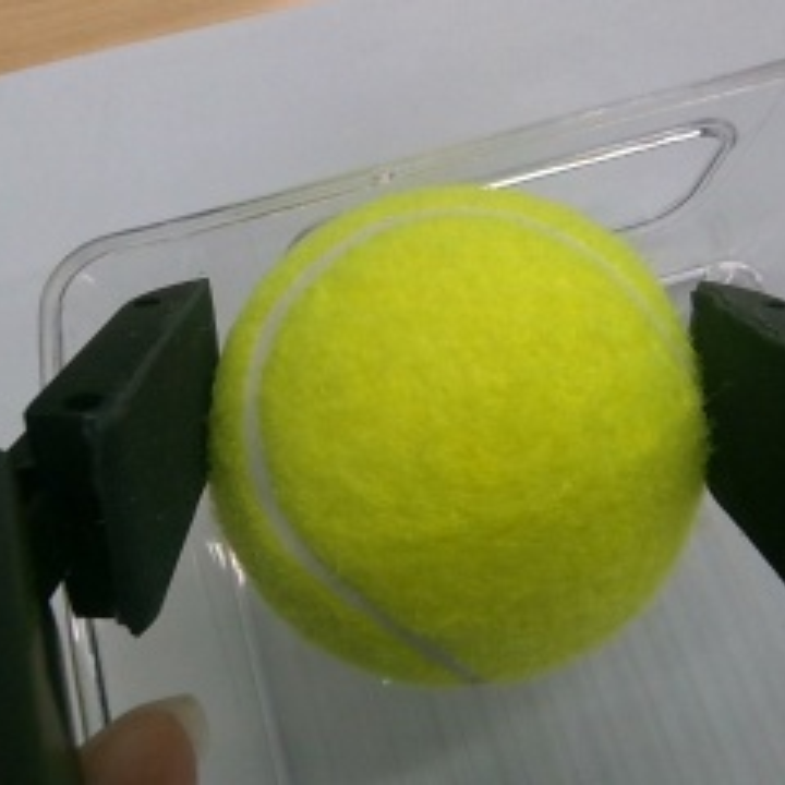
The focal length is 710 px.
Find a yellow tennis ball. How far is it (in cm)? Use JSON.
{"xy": [456, 436], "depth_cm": 8.4}
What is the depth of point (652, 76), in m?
0.21
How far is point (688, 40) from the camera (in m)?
0.22
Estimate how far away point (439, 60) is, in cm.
21.5
